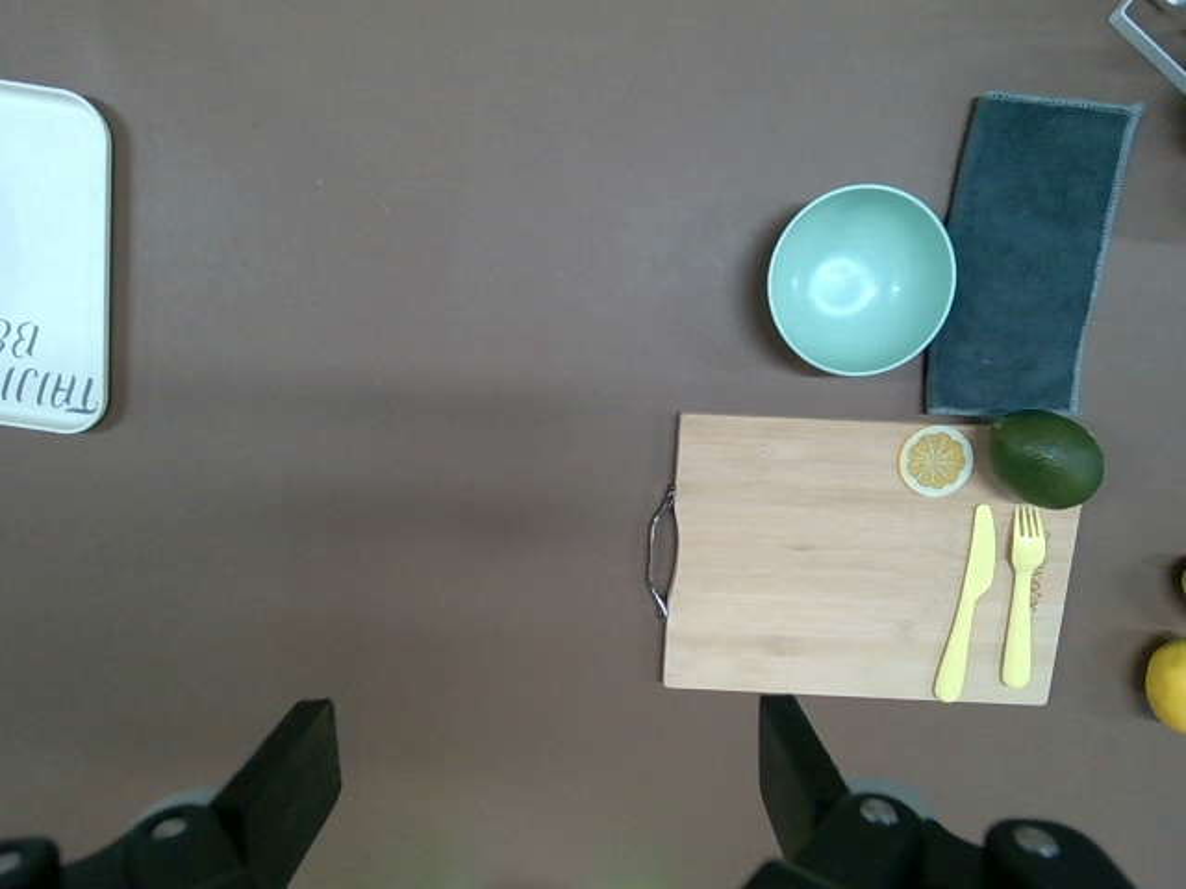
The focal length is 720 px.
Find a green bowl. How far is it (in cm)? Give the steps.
Location: (862, 267)
Edge pixels: (861, 186), (861, 375)
Size in pixels = 375 - 186 = 189 px
Physical size ≈ 13.5 cm
Distance = focal length · physical size / size in pixels = 720 · 13.5 / 189 = 51.4 cm
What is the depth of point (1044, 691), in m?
0.61
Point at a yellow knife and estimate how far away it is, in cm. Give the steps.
Location: (983, 554)
Edge pixels: (946, 701), (991, 514)
Size in pixels = √((991 - 946)² + (701 - 514)²) = 192 px
Physical size ≈ 16.5 cm
Distance = focal length · physical size / size in pixels = 720 · 16.5 / 192 = 61.9 cm
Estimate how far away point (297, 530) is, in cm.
60.4
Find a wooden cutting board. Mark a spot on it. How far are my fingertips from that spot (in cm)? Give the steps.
Where the fingertips would meet: at (549, 708), depth ≈ 16.4 cm
Wooden cutting board: at (818, 578), depth ≈ 59.2 cm
Forward = object depth - fingertip depth = 59.2 - 16.4 = 42.8 cm
Right of the fingertips ≈ 19.4 cm
Down from the fingertips ≈ 4.9 cm
Straight-line distance = √(forward² + right² + down²) = √(42.8² + 19.4² + 4.9²) = 47.2 cm
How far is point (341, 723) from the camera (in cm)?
63.3
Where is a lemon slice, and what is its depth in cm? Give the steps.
Location: (936, 462)
Edge pixels: (899, 462), (973, 462)
Size in pixels = 973 - 899 = 74 px
Physical size ≈ 5.9 cm
Distance = focal length · physical size / size in pixels = 720 · 5.9 / 74 = 57.4 cm
